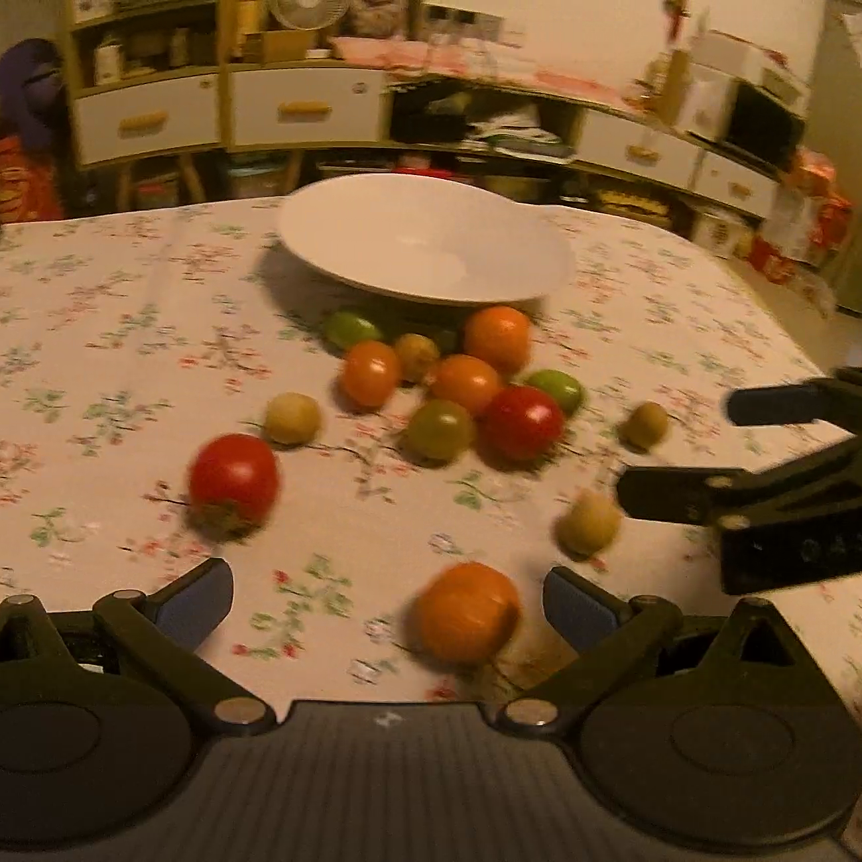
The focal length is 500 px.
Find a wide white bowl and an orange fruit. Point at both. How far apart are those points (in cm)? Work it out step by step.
Wide white bowl: at (424, 255), depth ≈ 36.7 cm
Orange fruit: at (467, 618), depth ≈ 16.1 cm
Offset across the image ≈ 21.3 cm
Depth offset = 36.7 − 16.1 = 20.6 cm
Straight-line distance = √(offset across the image² + depth offset²) = √(21.3² + 20.6²) = 29.6 cm
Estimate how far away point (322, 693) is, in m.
0.163
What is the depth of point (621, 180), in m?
1.203
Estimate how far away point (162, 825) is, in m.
0.037
